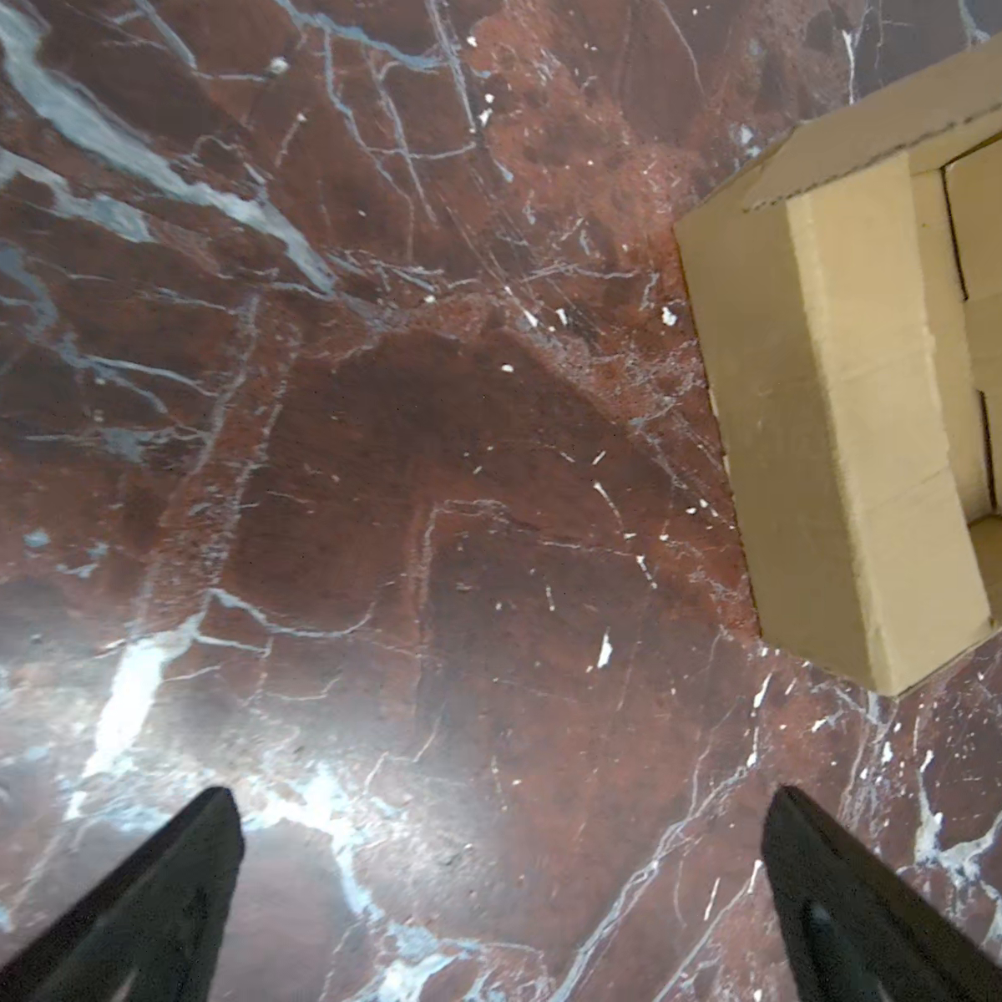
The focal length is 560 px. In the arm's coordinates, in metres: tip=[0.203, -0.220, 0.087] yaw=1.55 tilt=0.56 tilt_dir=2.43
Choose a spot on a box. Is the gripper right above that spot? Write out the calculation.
Box: pixel (907, 259)
Spot straight below the gripper: (393, 666)
Error right in the image ≈ 0.144 m
Error up in the image ≈ 0.115 m
Image right, in the arm's axes = (cos(yaw), sin(yaw)) = (cos(1.55), sin(1.55)) = (0.021, 1.000)
Image up, in the arm's axes = (-sin(yaw), cos(yaw)) = (-1.000, 0.021)
Move = error right · image right + error up · image up = 0.144 · (0.021, 1.000) + 0.115 · (-1.000, 0.021) = (-0.112, 0.146) m
Target = tip + move = (0.203, -0.220) + (-0.112, 0.146) = (0.091, -0.074) m
Length of the move = √((-0.112)² + 0.146²) = 0.184 m
Lined up (within 0.02 m)? 0.184 ≥ 0.02, so no
